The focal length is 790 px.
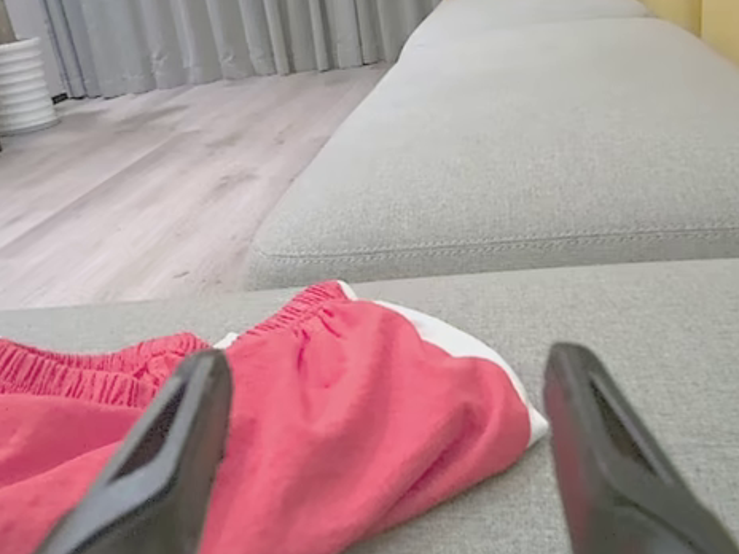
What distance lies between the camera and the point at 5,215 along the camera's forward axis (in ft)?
7.254

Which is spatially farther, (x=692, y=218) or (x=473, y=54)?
(x=473, y=54)

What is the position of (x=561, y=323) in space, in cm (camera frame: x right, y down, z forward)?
(9.3, 2.3, 37.9)

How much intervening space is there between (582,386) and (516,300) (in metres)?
0.331

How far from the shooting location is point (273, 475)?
9.45 inches

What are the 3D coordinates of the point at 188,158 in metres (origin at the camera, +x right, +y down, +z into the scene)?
(-0.575, -0.376, 2.517)

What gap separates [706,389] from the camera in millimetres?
311

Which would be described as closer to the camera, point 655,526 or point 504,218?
point 655,526

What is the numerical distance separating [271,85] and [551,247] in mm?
3147

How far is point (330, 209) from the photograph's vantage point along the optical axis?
27.64 inches

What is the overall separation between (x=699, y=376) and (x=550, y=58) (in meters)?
0.890

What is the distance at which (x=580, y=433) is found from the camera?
0.288 feet

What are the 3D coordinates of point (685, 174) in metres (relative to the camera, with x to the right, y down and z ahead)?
(0.258, -0.084, 0.640)

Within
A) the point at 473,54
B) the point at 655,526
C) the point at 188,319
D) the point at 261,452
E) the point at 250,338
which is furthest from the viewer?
the point at 473,54

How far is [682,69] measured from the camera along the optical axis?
0.992 meters

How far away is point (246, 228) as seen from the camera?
179.2 centimetres

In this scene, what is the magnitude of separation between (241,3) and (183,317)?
142.39 inches

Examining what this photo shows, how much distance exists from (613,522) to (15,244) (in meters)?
2.070

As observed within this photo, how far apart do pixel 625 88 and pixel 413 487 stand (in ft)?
2.482

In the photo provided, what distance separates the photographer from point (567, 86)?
94.6 cm

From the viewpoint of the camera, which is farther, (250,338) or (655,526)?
(250,338)

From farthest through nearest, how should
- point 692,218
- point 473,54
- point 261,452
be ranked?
point 473,54
point 692,218
point 261,452

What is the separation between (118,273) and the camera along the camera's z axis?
1658 mm
